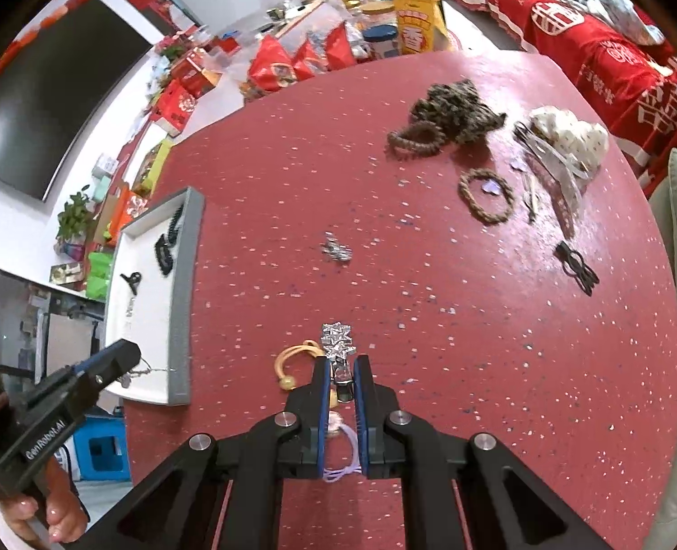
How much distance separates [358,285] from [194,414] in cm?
24.2

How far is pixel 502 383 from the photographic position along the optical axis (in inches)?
6.98

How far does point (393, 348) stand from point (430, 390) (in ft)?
0.152

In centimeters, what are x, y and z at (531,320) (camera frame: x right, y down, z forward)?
(15.7, 3.4, 18.3)

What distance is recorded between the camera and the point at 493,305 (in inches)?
7.83

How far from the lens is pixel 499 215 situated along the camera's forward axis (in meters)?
0.213

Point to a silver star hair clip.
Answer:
(338, 343)

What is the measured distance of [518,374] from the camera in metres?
0.174

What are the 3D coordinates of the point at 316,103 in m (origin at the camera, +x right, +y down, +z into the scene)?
(-0.032, -0.255, 0.353)

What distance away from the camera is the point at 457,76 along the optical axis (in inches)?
11.32

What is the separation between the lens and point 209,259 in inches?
12.73

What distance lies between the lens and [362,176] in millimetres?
281

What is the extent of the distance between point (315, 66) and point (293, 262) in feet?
1.791

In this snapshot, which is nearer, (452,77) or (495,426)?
(495,426)

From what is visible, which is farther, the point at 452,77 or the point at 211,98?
the point at 211,98

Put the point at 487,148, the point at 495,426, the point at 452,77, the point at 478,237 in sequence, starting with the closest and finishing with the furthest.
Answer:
the point at 495,426 < the point at 478,237 < the point at 487,148 < the point at 452,77

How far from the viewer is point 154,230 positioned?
39.5 centimetres

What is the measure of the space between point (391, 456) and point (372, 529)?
0.679ft
